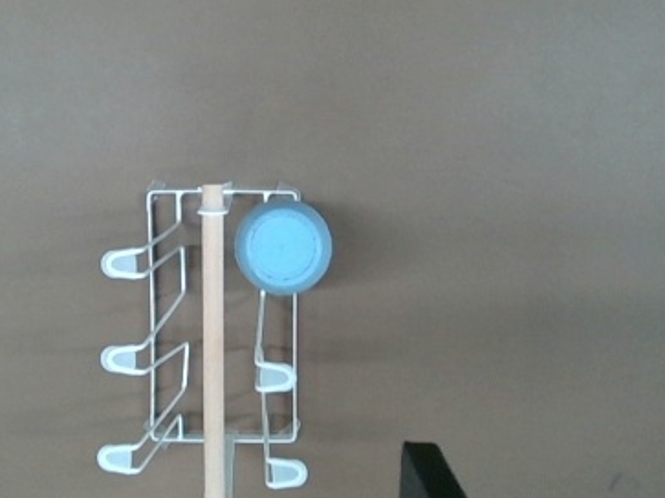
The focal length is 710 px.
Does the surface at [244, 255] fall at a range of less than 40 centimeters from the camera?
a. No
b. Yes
a
